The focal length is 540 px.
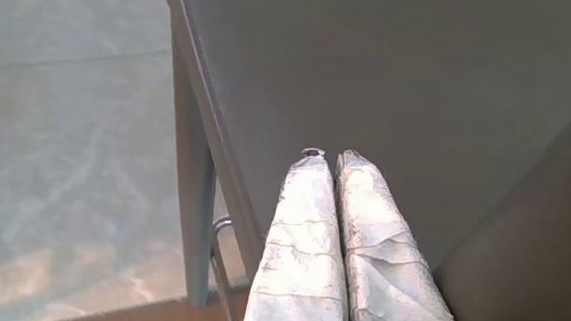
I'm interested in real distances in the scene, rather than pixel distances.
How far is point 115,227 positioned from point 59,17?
60.1 cm

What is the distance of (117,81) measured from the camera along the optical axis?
111.9 centimetres

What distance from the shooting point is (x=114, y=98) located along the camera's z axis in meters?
1.086

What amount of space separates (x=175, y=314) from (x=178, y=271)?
7.2 cm

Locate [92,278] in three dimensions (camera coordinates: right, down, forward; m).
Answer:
(-0.302, 0.186, 0.824)

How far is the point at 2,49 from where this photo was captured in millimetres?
1142

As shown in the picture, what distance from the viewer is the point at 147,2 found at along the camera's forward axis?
1307 mm

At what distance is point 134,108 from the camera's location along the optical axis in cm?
107.2

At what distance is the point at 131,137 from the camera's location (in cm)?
102.3

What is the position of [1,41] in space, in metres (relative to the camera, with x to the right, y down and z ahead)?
(-0.610, -0.255, 1.161)

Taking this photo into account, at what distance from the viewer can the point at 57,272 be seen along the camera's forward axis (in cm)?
82.4

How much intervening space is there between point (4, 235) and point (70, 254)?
0.116 metres

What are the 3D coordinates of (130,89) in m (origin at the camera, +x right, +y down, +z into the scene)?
(-0.318, -0.146, 1.109)

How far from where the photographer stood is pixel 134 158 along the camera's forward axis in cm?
99.0

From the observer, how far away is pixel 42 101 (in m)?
1.058
